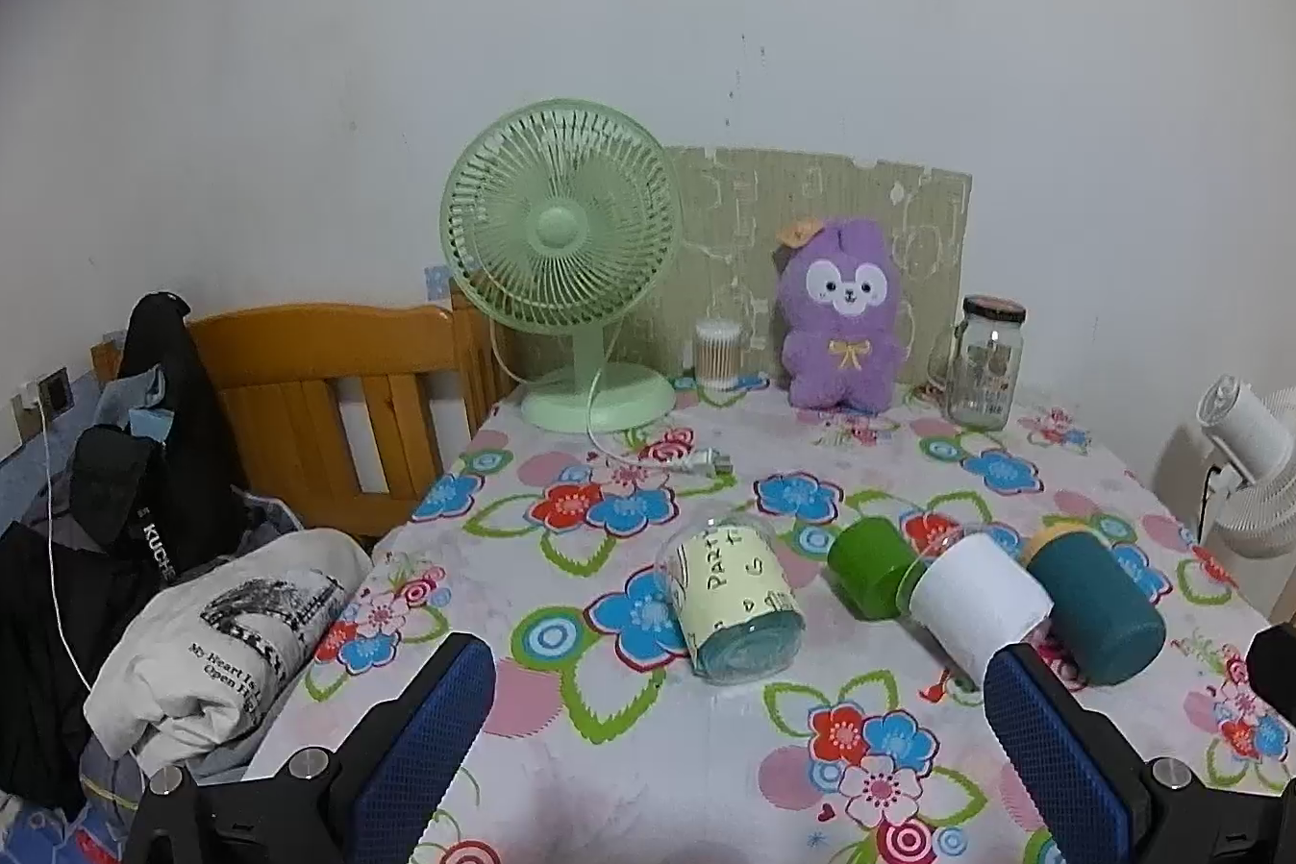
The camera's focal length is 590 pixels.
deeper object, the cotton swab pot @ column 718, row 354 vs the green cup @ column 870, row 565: cotton swab pot
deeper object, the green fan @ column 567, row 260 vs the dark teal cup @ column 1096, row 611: green fan
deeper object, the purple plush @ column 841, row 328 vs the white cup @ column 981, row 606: purple plush
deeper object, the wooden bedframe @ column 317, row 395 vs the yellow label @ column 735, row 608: wooden bedframe
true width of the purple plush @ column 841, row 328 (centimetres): 13.1
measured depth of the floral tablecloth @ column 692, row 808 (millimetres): 243
